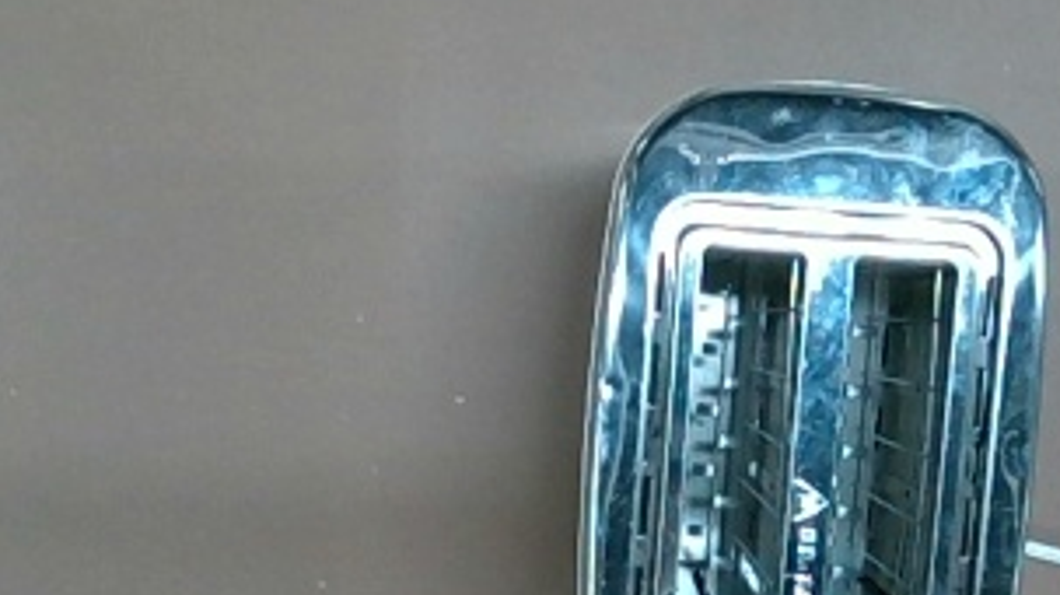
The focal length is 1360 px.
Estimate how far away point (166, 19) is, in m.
0.629
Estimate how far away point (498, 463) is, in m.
0.651
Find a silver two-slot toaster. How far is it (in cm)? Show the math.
Position in the image: (823, 260)
Edge pixels: (589, 439), (1028, 478)
Span in the image = sqrt((1028 - 589)^2 + (478 - 439)^2) = 441 px
Real span ≈ 15.5 cm
Depth = focal length * real span / span in the image = 1360 * 15.5 / 441 = 47.8 cm
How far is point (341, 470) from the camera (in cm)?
65.0
